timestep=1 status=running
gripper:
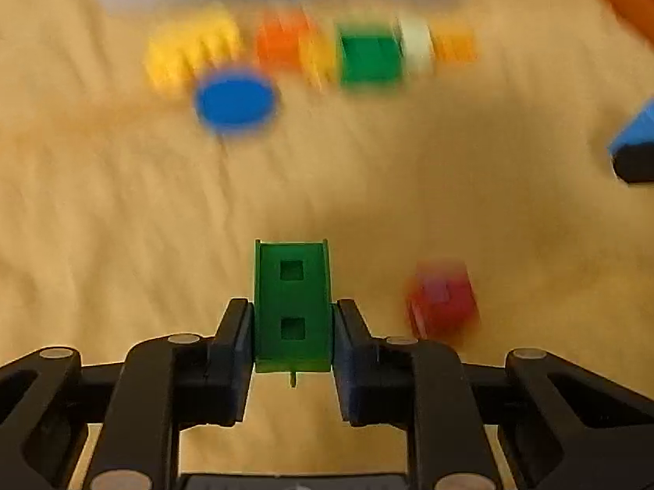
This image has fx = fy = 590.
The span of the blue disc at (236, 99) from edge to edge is 4.1 cm.
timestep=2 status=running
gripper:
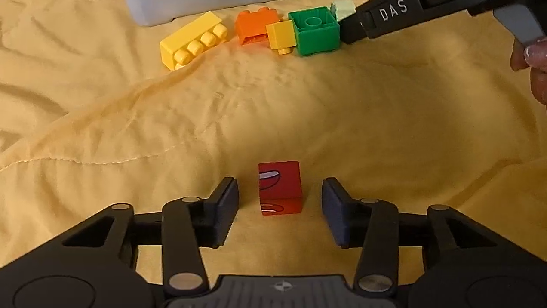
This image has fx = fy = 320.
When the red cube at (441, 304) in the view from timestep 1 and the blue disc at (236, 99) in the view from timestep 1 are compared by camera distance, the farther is the blue disc.
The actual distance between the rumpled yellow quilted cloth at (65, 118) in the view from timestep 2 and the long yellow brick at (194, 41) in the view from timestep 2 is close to 10.4 cm.
